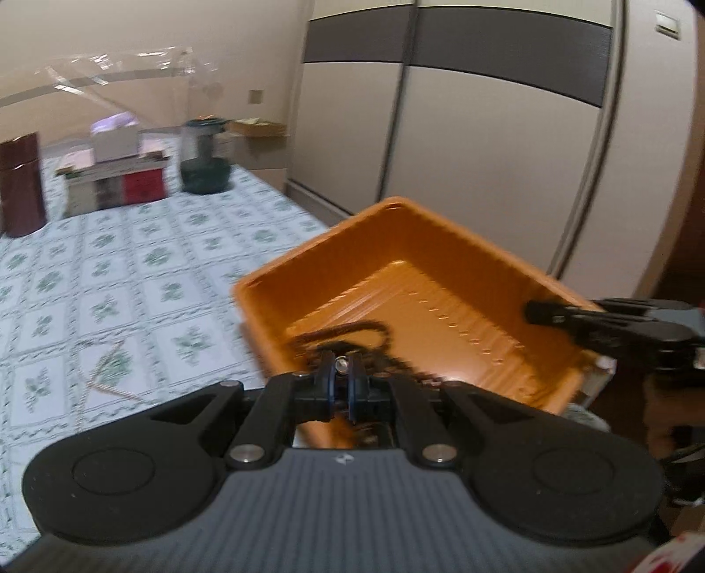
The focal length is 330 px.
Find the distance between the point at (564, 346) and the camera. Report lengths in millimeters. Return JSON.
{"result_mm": 215}
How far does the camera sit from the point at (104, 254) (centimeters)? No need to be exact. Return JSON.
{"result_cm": 40}
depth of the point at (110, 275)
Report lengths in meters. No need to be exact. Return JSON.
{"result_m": 0.36}
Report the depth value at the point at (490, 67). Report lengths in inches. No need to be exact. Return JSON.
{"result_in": 37}
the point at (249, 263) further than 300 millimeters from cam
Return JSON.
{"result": true}
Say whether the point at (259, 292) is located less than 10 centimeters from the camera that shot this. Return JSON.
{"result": false}
